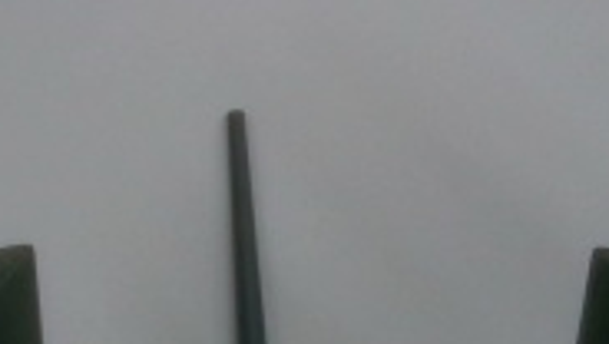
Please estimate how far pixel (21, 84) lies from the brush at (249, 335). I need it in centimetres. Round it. 10 centimetres
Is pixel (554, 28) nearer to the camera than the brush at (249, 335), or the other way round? the brush at (249, 335)
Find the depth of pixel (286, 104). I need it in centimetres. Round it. 23 centimetres
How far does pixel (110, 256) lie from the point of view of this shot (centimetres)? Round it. 19 centimetres
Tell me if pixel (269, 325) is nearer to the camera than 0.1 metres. no
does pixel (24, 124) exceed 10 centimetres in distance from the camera yes
